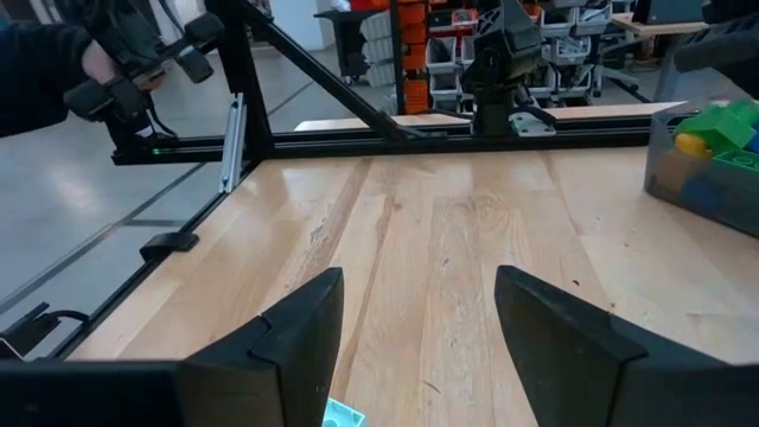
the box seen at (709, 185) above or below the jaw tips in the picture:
Above
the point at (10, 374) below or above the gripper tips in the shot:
Below
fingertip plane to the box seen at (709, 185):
24.2 cm
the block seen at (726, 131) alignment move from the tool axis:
Right: 30.2 cm / up: 0.7 cm
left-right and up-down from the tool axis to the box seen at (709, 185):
Right: 29.1 cm / down: 4.1 cm
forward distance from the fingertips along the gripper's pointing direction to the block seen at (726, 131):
25.5 cm
